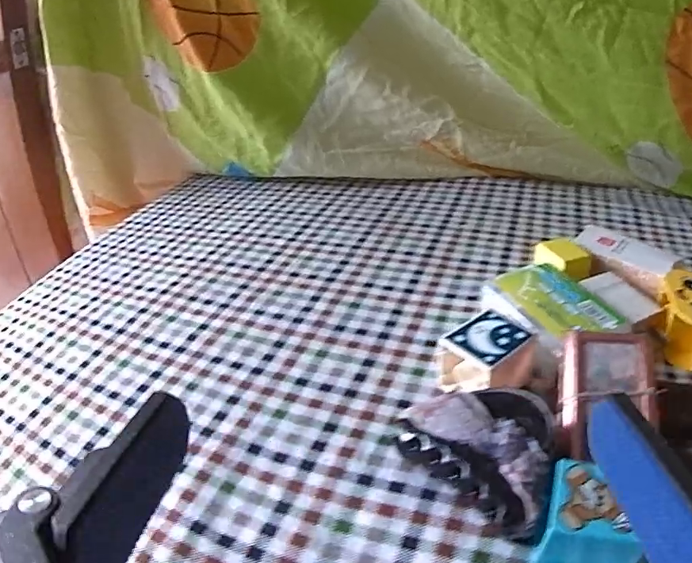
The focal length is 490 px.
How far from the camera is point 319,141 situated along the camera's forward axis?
17.90 inches

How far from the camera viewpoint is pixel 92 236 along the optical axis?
565 millimetres

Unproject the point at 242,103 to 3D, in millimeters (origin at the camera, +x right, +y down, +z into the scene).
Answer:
(-103, -171, 441)

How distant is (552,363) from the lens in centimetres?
22.0

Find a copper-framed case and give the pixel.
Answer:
(608,384)

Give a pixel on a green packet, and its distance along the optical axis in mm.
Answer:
(552,300), 243 mm

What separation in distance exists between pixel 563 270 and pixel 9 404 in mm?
348

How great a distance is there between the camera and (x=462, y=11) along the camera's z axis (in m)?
0.358

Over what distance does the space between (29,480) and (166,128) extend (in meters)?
0.420

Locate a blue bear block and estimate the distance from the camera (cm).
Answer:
(584, 518), 13.2 cm

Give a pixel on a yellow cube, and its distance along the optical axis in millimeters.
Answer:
[564, 257], 272 millimeters

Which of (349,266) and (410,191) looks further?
(410,191)

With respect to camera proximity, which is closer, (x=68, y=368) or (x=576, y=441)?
(x=576, y=441)

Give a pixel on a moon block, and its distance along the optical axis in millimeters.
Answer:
(485, 348), 213 millimeters

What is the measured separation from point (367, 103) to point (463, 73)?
94 mm

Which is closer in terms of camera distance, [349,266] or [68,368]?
[68,368]

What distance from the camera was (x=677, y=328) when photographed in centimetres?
21.7

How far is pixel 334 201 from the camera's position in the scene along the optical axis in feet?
1.476

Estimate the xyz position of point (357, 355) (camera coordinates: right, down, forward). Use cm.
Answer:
(0.6, 4.1, 26.4)

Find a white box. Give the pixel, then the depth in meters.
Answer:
[628,253], 0.280 meters

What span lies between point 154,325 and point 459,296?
199 millimetres

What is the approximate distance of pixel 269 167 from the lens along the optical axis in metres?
0.480

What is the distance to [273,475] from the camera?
0.200m
